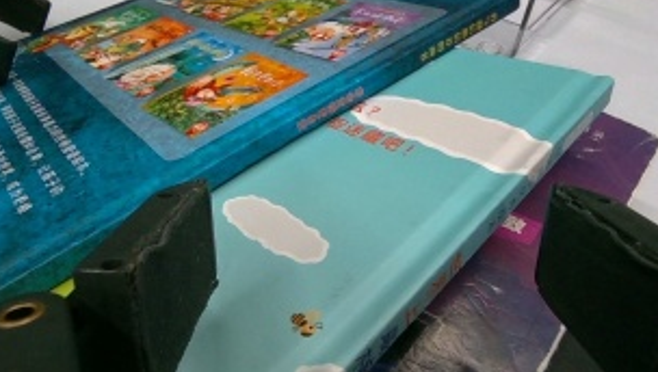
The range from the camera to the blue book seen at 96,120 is 17.5 centimeters.
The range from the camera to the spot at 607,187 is 16.0 centimeters.
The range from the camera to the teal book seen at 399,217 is 12.3 centimeters.
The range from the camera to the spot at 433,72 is 17.7 centimeters.
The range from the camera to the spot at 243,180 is 14.7 centimeters.
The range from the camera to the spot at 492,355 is 12.1 centimeters.
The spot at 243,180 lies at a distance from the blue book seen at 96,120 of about 6.9 centimeters.
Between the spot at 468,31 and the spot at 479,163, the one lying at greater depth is the spot at 468,31.
